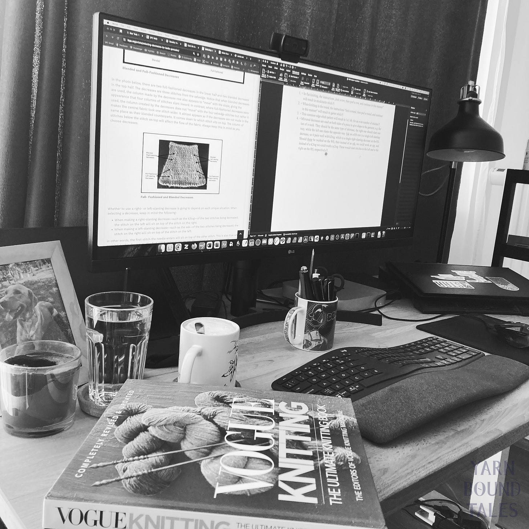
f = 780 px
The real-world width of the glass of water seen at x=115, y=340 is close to 8 cm.
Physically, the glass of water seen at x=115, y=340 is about 15 cm in length.
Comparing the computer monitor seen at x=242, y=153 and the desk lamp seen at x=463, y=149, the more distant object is the desk lamp.
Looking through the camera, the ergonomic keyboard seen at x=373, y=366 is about 116 cm away.
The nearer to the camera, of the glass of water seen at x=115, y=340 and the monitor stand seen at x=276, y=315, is the glass of water.
